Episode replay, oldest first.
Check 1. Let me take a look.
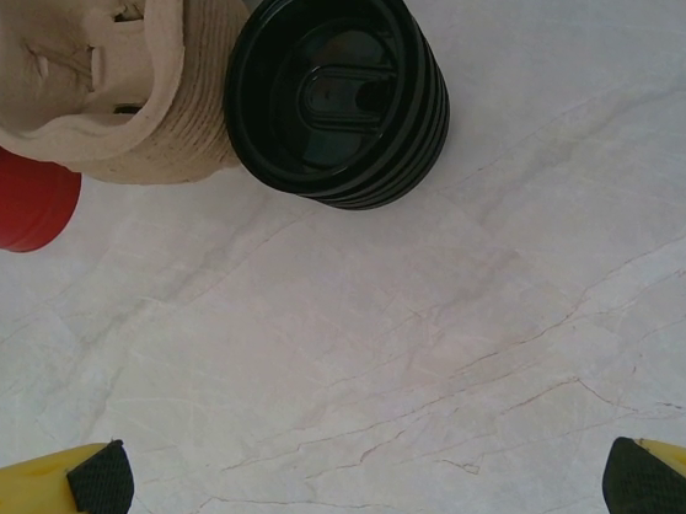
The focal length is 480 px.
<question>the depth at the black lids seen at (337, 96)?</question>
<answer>about 0.206 metres</answer>
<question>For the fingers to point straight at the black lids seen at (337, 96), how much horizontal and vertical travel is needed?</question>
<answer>left by 0.012 metres, up by 0.054 metres</answer>
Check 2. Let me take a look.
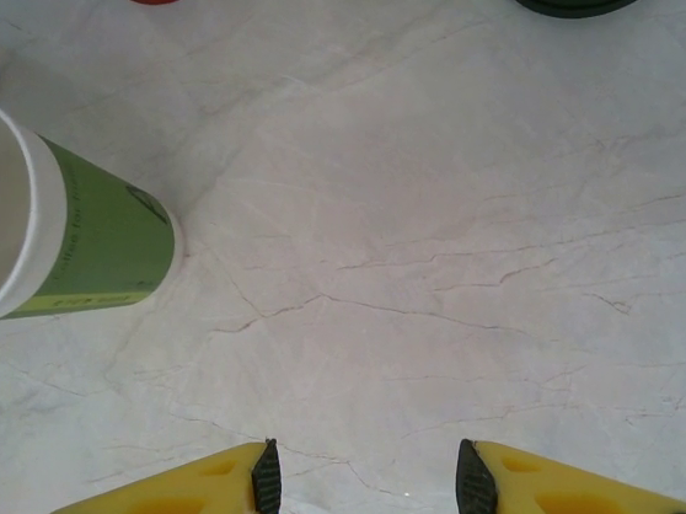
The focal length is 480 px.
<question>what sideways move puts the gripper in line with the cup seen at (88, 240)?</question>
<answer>left by 0.112 metres</answer>
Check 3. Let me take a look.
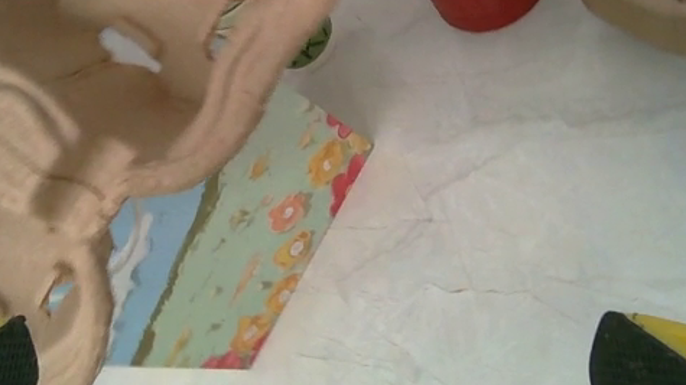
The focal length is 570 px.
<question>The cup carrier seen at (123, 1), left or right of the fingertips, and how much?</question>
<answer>left by 0.058 metres</answer>
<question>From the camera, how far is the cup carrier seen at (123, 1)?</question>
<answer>about 0.177 metres</answer>
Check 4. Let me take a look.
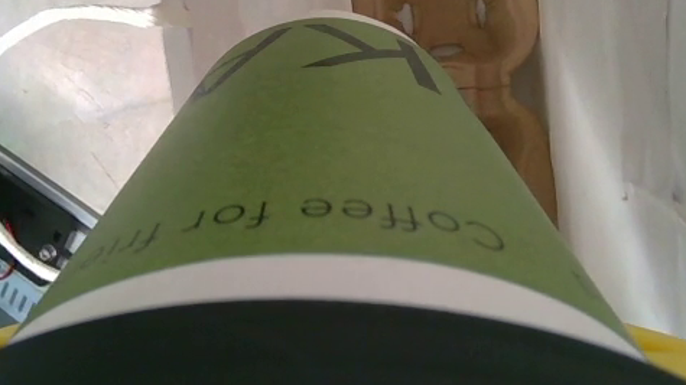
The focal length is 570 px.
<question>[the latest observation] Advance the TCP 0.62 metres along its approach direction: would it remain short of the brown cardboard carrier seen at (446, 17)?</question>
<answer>no</answer>
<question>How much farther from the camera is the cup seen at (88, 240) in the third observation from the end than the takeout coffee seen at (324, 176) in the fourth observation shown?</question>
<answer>0.122 metres</answer>
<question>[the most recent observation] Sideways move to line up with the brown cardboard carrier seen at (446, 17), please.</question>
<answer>right by 0.092 metres</answer>
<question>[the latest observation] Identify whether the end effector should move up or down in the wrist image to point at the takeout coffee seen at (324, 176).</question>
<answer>up</answer>
